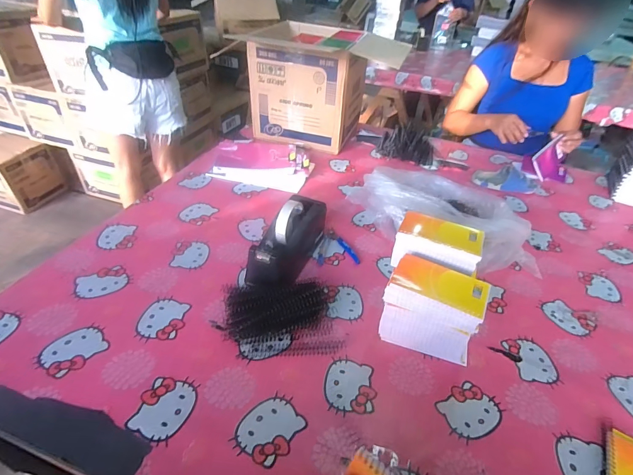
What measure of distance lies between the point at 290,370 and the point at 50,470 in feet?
0.992

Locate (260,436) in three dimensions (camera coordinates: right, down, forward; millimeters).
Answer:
(-71, 255, 464)

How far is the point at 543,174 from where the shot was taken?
1.114 m

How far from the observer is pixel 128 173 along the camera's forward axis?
1.775 metres

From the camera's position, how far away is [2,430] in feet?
1.524

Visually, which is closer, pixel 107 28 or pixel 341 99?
pixel 341 99

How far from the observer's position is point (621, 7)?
3.722 ft

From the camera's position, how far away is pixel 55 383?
0.512 meters

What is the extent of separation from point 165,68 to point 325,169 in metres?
0.997

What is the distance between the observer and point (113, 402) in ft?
1.614

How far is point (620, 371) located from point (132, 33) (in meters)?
1.840

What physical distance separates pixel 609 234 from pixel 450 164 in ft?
1.511

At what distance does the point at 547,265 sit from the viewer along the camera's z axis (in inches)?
29.82

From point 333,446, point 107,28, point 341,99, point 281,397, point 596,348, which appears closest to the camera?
point 333,446

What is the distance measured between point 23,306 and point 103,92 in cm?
122.9

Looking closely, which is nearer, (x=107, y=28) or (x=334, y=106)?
(x=334, y=106)

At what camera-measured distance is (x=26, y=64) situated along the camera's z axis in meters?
2.089

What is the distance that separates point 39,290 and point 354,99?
981 millimetres

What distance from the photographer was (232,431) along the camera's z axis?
468 millimetres

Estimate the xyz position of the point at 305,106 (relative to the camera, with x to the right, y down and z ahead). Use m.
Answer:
(-0.032, -0.388, 1.072)

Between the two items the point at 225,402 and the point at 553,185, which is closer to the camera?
the point at 225,402

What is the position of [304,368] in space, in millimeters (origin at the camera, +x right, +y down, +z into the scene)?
(-17, 197, 543)

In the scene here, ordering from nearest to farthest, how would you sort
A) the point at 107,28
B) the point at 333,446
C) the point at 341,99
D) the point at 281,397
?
1. the point at 333,446
2. the point at 281,397
3. the point at 341,99
4. the point at 107,28
